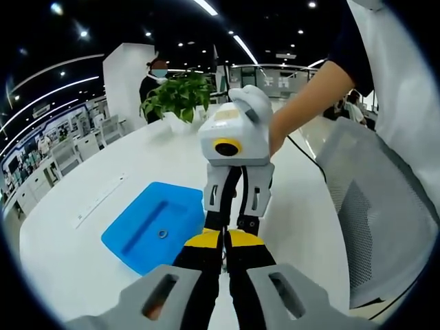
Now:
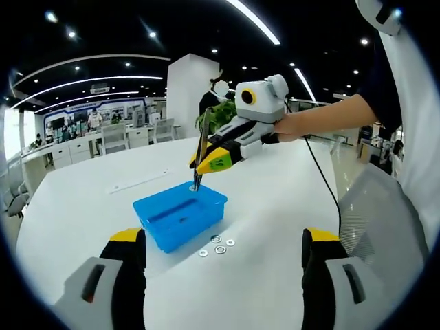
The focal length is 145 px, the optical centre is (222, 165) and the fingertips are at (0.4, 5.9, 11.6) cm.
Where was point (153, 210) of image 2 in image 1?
[124, 235]
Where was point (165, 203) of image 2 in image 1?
[135, 220]
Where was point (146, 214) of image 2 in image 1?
[118, 244]
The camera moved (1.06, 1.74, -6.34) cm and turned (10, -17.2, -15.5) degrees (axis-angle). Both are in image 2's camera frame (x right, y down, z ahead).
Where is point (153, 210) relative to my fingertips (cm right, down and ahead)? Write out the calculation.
Match in image 1: (124, 235)
Lens distortion: too large to triangulate
Estimated depth: about 28.5 cm
Right of the camera: about -15.4 cm
Down from the camera: about 9.9 cm
Offset = (right, down, depth) - fingertips = (-15.4, 9.9, 28.5) - (0.4, 5.9, 11.6) = (-15.8, 4.0, 16.9) cm
Between the fingers? no
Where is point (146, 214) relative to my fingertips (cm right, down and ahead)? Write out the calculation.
Match in image 1: (118, 244)
Lens distortion: too large to triangulate
Estimated depth: about 27.0 cm
Right of the camera: about -16.6 cm
Down from the camera: about 10.6 cm
Offset = (right, down, depth) - fingertips = (-16.6, 10.6, 27.0) - (0.4, 5.9, 11.6) = (-17.0, 4.7, 15.4) cm
Between the fingers? no
